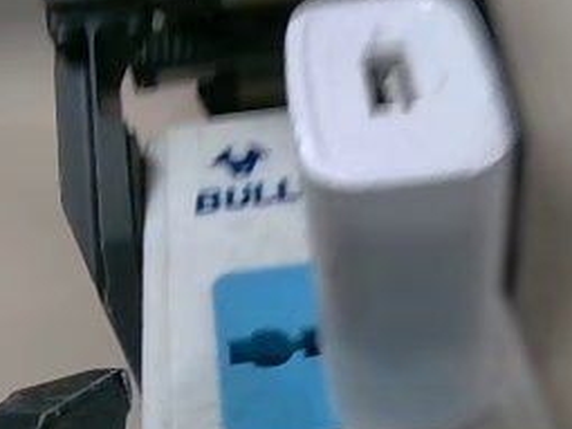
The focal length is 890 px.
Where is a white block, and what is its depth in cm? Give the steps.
Location: (400, 198)
Edges: (311, 224), (510, 194)
Span in pixels = √((510 − 311)² + (224 − 194)²) = 201 px
True span ≈ 2.2 cm
Distance from the camera = focal length × true span ÷ span in pixels = 890 × 2.2 ÷ 201 = 9.7 cm
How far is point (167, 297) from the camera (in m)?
0.14
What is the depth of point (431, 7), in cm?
11.2
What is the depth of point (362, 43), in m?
0.11
